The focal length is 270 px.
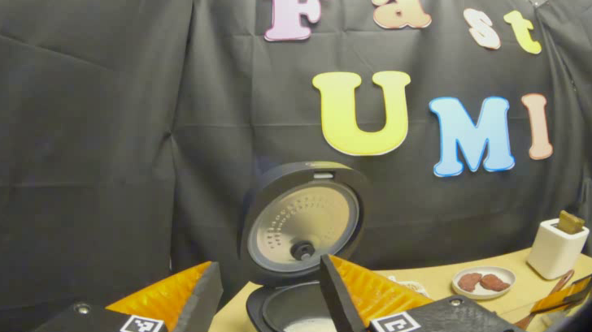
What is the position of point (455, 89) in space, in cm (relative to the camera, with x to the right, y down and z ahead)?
(62.1, -30.2, 81.8)

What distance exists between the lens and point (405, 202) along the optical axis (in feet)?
2.77

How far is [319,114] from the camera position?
87.6cm

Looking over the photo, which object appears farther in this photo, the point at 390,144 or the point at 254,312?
the point at 390,144

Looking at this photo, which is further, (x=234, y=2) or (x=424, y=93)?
(x=234, y=2)

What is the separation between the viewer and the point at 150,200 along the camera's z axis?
2.556 ft

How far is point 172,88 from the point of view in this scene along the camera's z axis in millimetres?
897

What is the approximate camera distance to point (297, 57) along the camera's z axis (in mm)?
902

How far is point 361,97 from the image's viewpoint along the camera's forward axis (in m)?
0.87

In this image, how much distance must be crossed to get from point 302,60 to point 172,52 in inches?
21.03

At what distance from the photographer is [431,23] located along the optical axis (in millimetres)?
832

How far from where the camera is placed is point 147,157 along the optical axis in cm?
78.0

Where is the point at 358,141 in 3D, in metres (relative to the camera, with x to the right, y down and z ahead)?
(0.210, -0.089, 0.853)

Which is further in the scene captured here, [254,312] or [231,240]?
[231,240]

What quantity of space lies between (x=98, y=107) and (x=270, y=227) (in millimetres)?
636

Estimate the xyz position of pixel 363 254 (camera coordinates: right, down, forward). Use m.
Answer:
(0.241, 0.362, 0.860)

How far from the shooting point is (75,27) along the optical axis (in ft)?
1.45

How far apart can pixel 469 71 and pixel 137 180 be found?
51.55 inches

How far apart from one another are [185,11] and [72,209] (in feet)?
3.44

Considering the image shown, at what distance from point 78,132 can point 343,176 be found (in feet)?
2.26

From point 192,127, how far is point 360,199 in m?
0.72
